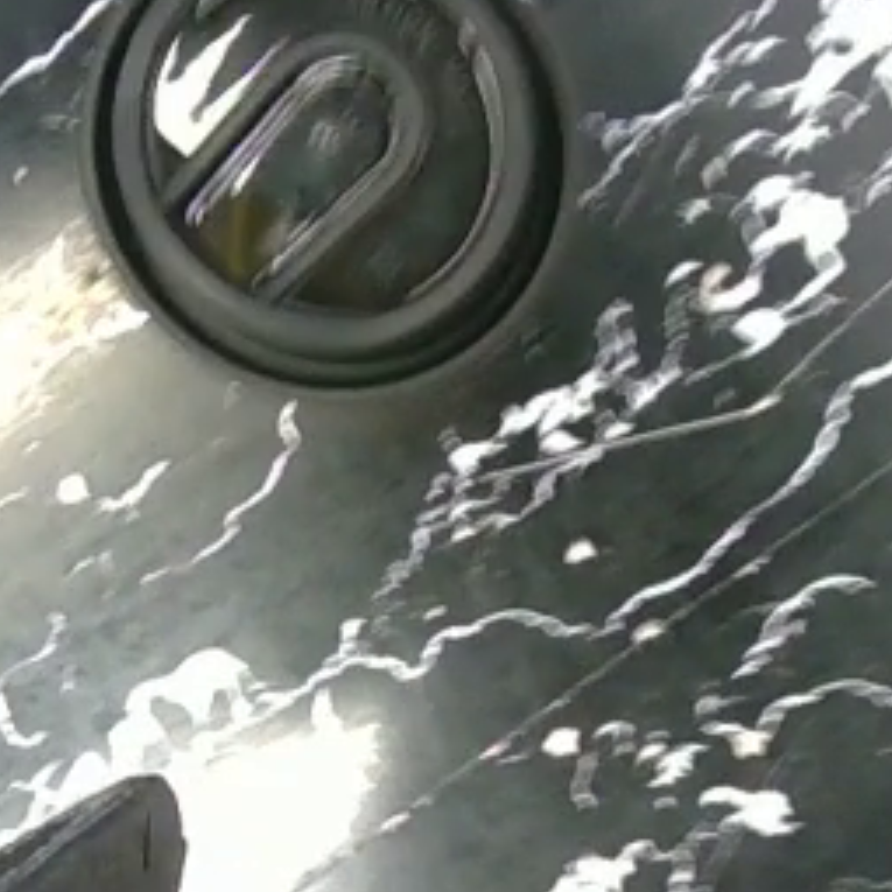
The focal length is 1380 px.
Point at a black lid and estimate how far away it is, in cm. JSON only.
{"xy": [323, 138], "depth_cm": 23.4}
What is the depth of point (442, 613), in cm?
34.8
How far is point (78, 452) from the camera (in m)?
0.34
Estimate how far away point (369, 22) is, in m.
0.23
